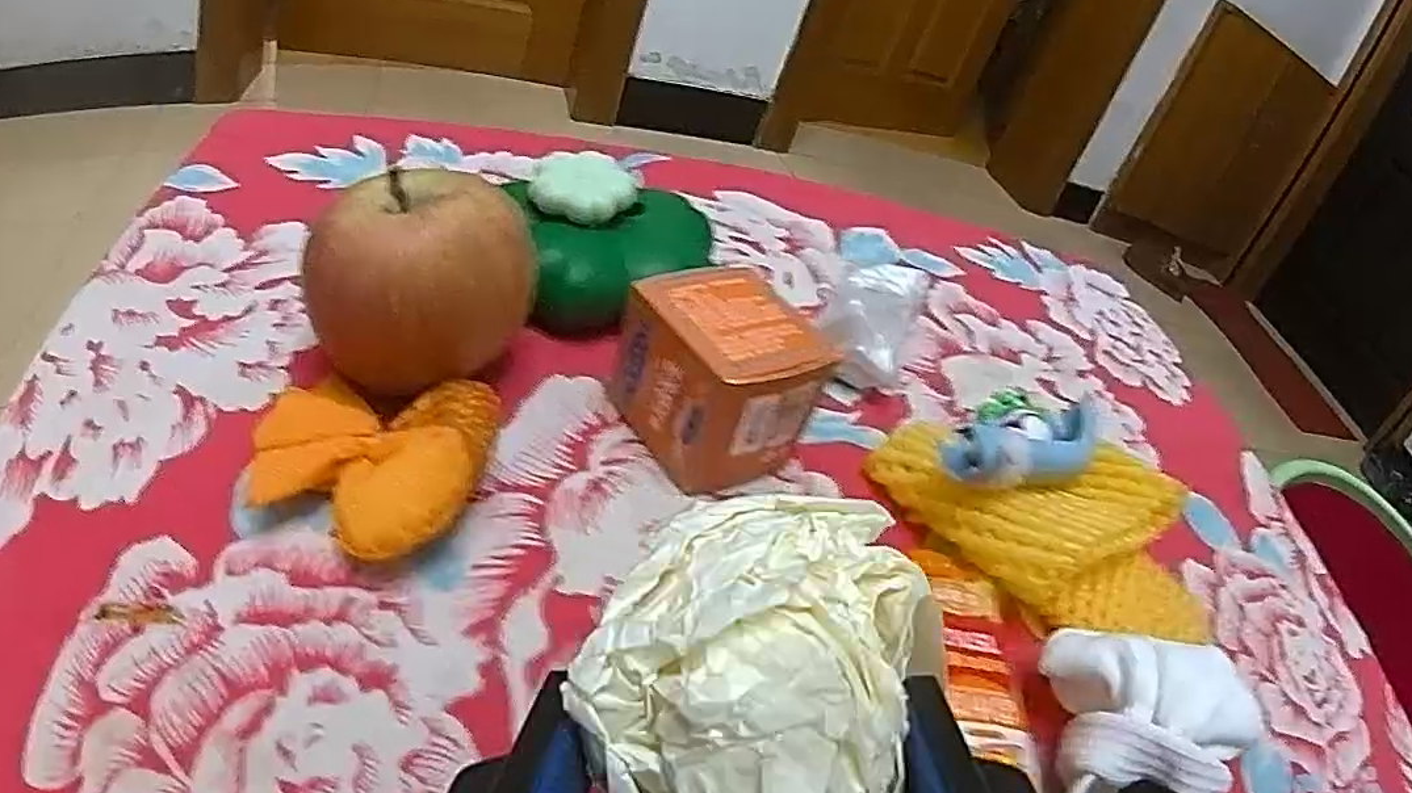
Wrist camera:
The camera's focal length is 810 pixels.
Q: From this vantage point, how far off is the crumpled cream paper ball seen at (766, 696)? A rough figure will do. Use a full sentence.
A: The distance between the lens and the crumpled cream paper ball seen at (766, 696) is 9 centimeters.
Q: Okay, the green flower-shaped container seen at (608, 250) versus the orange box seen at (720, 381): which one's closer to the camera? Use a full sentence.
A: In this photo, of the green flower-shaped container seen at (608, 250) and the orange box seen at (720, 381), the one closer to the camera is the orange box.
Q: What's the 3D distance the green flower-shaped container seen at (608, 250) to the crumpled cream paper ball seen at (766, 696)? A rough figure will do. Use a full sentence.
A: In the real scene, the green flower-shaped container seen at (608, 250) and the crumpled cream paper ball seen at (766, 696) are separated by 21 centimeters, point to point.
Q: need width of the orange box seen at (720, 381)
A rough figure will do. Use a full sentence.
A: The span of the orange box seen at (720, 381) from edge to edge is 7 centimeters.
Q: Quick one: depth of the tabletop seen at (109, 670)? A rough figure will do. Use a full sentence.
A: The range from the camera to the tabletop seen at (109, 670) is 14 centimeters.
Q: Give me the direct distance from the apple seen at (418, 282) to the orange box seen at (720, 381). A rough figure will do. Use a full sentence.
A: The Euclidean distance from the apple seen at (418, 282) to the orange box seen at (720, 381) measures 8 centimeters.
Q: From this vantage point, how far off is the apple seen at (418, 282)? A rough figure will do. Use a full sentence.
A: The picture puts the apple seen at (418, 282) at a depth of 19 centimeters.
